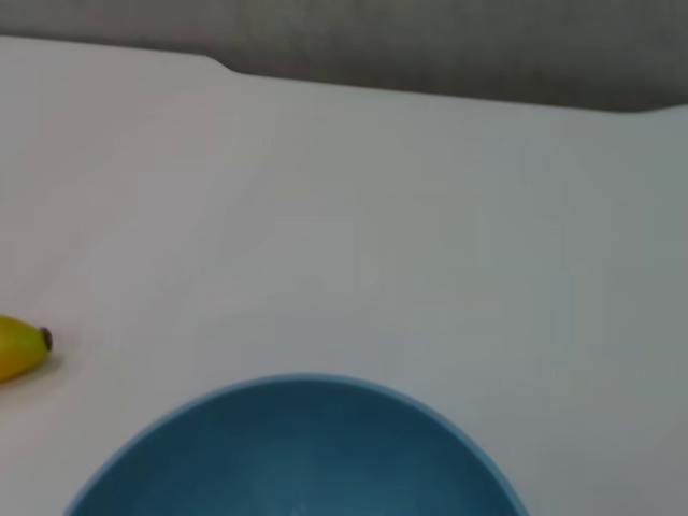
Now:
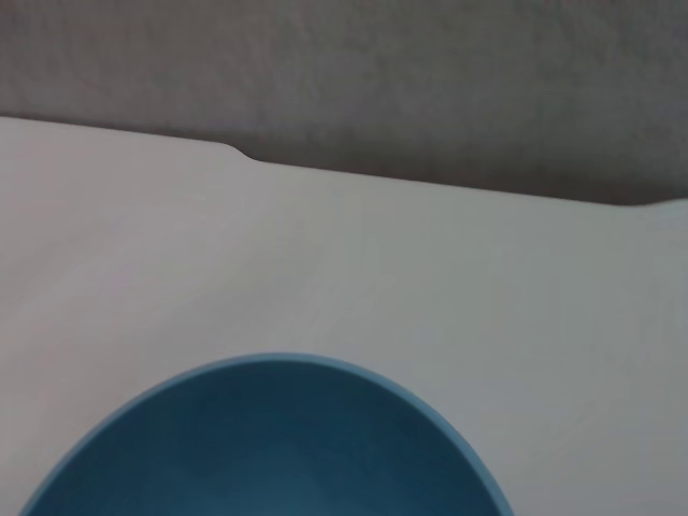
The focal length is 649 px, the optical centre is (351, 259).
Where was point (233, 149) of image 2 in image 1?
[213, 62]
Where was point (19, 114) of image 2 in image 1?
out of view
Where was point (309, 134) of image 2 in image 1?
[294, 43]
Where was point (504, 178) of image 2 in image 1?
[501, 87]
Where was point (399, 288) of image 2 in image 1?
[392, 203]
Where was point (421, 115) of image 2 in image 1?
[414, 19]
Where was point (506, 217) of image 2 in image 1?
[503, 127]
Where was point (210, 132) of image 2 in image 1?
[189, 44]
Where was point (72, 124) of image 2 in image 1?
[44, 38]
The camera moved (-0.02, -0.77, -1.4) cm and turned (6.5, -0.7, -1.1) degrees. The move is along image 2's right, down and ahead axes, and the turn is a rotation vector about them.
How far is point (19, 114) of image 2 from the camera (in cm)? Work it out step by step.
Match in image 1: out of view, so can't triangulate
Depth ~ 73.0 cm
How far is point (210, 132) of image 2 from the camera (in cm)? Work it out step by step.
Match in image 1: (189, 44)
Lens distortion: small
With the camera's turn undone = (189, 44) rotated by (-6.5, 0.7, 1.1) degrees = (206, 121)
Shift in y = 121 - 132 = -11 px
Pixels from centre = 121 - 259 = -138 px
Depth = (focal length * move down - pixels from centre * move ahead) / shift = (649 * (-0.77) - (-138) * (-1.4)) / (-11) = (-499.73 - 193.2) / (-11) = -692.93 / (-11) = 63.0 cm
